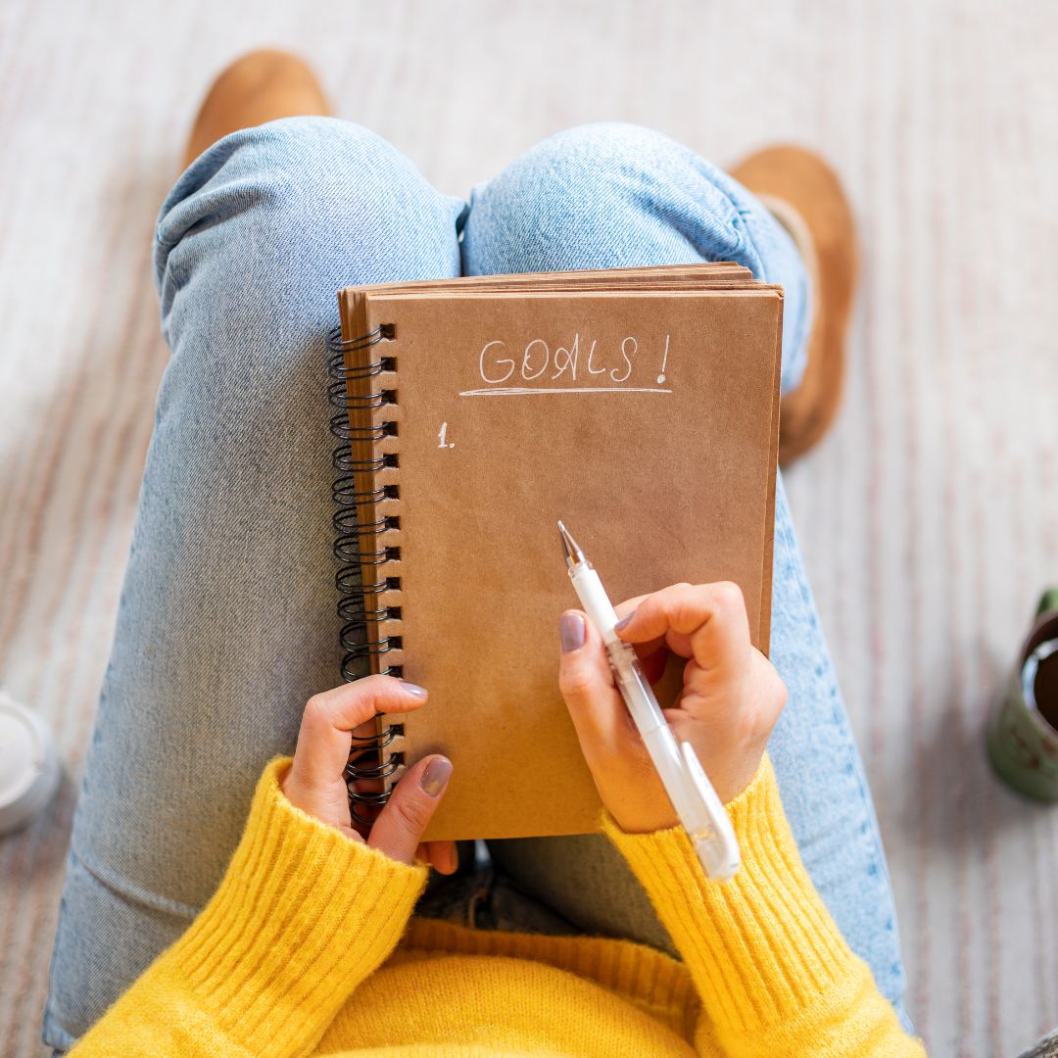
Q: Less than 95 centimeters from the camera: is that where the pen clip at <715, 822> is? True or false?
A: True.
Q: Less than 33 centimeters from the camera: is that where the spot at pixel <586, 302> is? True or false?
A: False.
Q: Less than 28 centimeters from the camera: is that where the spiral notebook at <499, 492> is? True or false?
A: False.
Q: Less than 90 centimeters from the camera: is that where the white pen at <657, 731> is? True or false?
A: True.
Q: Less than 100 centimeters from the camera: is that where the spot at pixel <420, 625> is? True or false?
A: True.
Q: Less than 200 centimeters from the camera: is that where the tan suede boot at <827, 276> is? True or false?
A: True.
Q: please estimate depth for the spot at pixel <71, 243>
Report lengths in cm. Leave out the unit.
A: 94.4
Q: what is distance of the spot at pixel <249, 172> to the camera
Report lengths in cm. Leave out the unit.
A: 63.0
